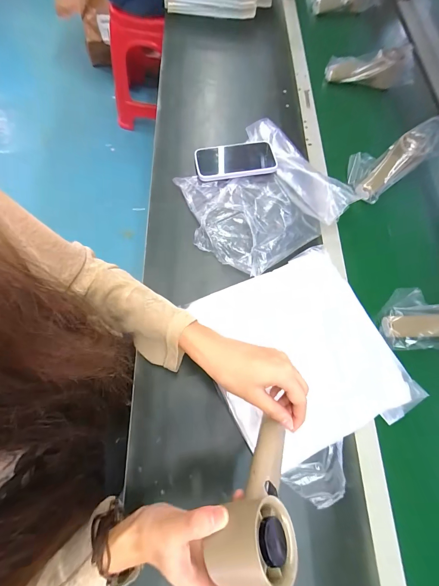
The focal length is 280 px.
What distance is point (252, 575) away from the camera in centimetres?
21.3

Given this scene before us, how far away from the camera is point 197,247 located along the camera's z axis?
0.481 meters

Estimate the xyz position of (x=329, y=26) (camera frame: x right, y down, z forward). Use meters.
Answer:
(0.292, -0.711, 0.760)

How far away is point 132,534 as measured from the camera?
0.858 feet

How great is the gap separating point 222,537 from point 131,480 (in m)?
0.181

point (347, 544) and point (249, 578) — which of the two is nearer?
point (249, 578)

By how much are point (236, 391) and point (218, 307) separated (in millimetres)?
166

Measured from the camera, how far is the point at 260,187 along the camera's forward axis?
525 millimetres

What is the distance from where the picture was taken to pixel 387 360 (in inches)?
16.09

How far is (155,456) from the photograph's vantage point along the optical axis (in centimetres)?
37.5

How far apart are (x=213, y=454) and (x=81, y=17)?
81.19 inches

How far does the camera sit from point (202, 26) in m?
0.699

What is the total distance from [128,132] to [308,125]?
4.339ft

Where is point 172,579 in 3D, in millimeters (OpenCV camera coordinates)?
(-39, 236, 235)

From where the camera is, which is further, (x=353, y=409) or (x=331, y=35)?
(x=331, y=35)

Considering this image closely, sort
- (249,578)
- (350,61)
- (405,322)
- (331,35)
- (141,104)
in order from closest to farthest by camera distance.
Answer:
(249,578)
(405,322)
(350,61)
(331,35)
(141,104)

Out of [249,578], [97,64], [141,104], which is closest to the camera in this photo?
[249,578]

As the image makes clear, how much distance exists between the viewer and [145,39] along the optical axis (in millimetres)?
1146

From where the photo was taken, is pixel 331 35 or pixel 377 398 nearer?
pixel 377 398

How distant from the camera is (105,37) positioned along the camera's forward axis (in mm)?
1453

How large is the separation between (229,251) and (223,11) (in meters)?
0.636

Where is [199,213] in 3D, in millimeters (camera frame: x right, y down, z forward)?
(-36, -141, 501)

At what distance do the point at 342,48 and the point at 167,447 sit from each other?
3.661ft
